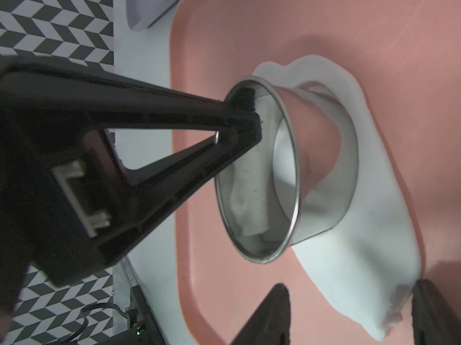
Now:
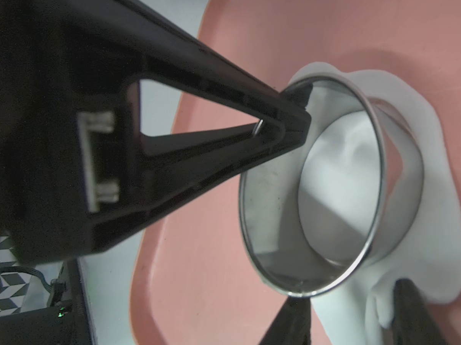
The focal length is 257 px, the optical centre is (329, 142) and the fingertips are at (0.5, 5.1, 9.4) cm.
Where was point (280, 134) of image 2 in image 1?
[235, 138]
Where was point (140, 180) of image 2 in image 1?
[126, 205]
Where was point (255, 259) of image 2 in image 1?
[237, 243]
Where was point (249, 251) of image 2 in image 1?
[232, 239]
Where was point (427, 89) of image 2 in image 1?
[347, 61]
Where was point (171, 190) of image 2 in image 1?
[153, 206]
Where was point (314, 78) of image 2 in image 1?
[242, 83]
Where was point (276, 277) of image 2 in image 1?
[256, 252]
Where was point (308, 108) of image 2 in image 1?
[257, 107]
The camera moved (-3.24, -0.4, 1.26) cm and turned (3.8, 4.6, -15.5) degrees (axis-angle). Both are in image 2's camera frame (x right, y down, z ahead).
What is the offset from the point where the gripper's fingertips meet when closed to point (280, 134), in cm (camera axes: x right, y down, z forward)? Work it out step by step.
Match in image 1: (235, 138)
Lens distortion: small
With the camera's turn undone = (235, 138) rotated by (-3.8, -4.6, 15.5) degrees = (214, 126)
Parallax in x = 214 - 280 = -66 px
Pixels from centre = 214 - 329 = -115 px
Depth = (focal length * move right - pixels from centre * move ahead) / parallax = (257 * (-3.24) - (-115) * 1.26) / (-66) = (-832.68 - (-144.9)) / (-66) = -687.78 / (-66) = 10.4 cm
Right of the camera = (x - centre x) * depth / focal length = (280 - 329) * 10.4 / 257 = -2.0 cm
Down from the camera = (y - centre y) * depth / focal length = (134 - 142) * 10.4 / 257 = -0.3 cm
Offset = (right, down, depth) - fingertips = (-2.0, -0.3, 10.4) - (0.5, 5.1, 9.4) = (-2.5, -5.4, 1.0) cm
Between the fingers? no
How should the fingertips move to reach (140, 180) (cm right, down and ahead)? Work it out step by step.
Match in image 1: (126, 205)
Lens distortion: small
With the camera's turn undone = (126, 205) rotated by (-3.8, -4.6, 15.5) degrees = (75, 164)
Parallax in x = 75 - 140 = -65 px
Pixels from centre = 75 - 329 = -254 px
Depth = (focal length * move right - pixels from centre * move ahead) / parallax = (257 * (-3.24) - (-254) * 1.26) / (-65) = (-832.68 - (-320.04)) / (-65) = -512.64 / (-65) = 7.9 cm
Right of the camera = (x - centre x) * depth / focal length = (140 - 329) * 7.9 / 257 = -5.8 cm
Down from the camera = (y - centre y) * depth / focal length = (180 - 142) * 7.9 / 257 = 1.2 cm
Offset = (right, down, depth) - fingertips = (-5.8, 1.2, 7.9) - (0.5, 5.1, 9.4) = (-6.3, -3.9, -1.5) cm
Between the fingers? no
